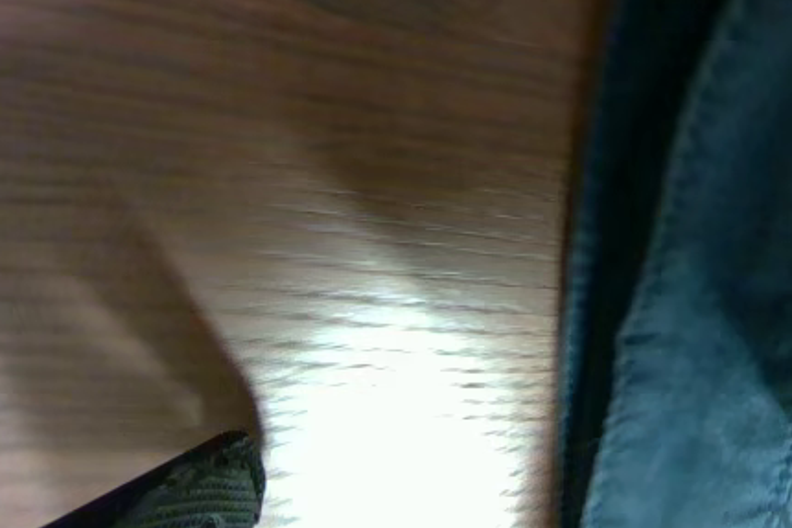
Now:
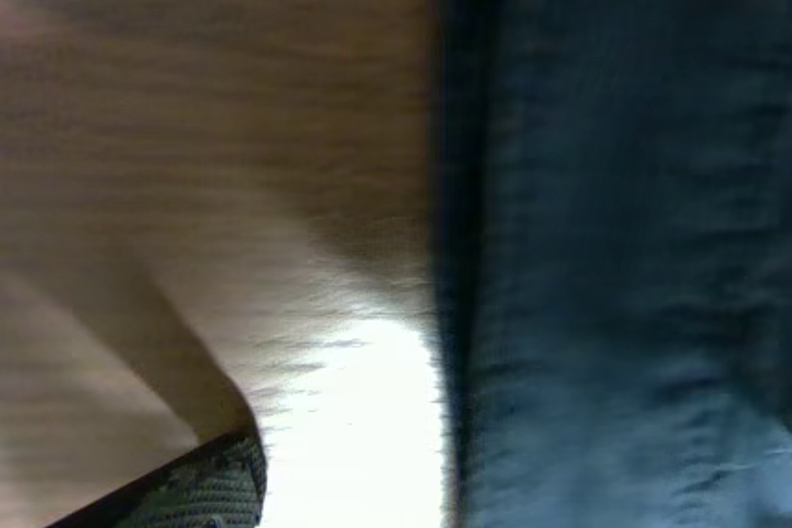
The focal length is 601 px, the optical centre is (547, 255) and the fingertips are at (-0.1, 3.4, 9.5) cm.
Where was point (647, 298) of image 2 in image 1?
[770, 283]
